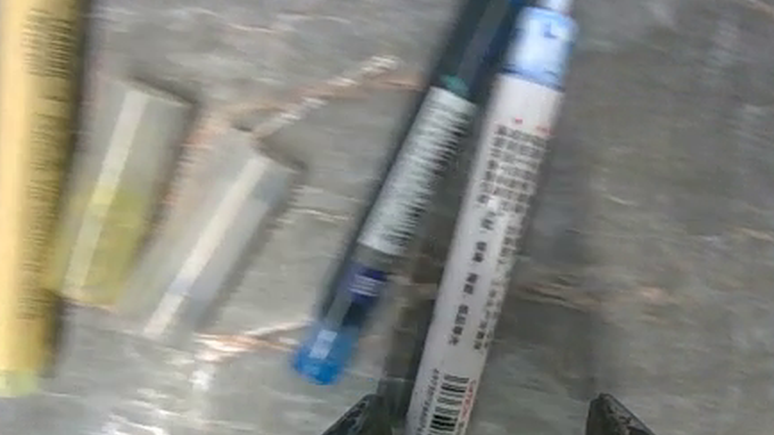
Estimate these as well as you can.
Compared with the jaws, the slim yellow pen seen at [31, 143] is off to the left.
The gap between the jaw tips and the white-barrelled pen seen at [491, 223] is about 1.4 in.
The forward distance from the fingertips along the tool axis to the slim yellow pen seen at [31, 143] is 0.9 in.
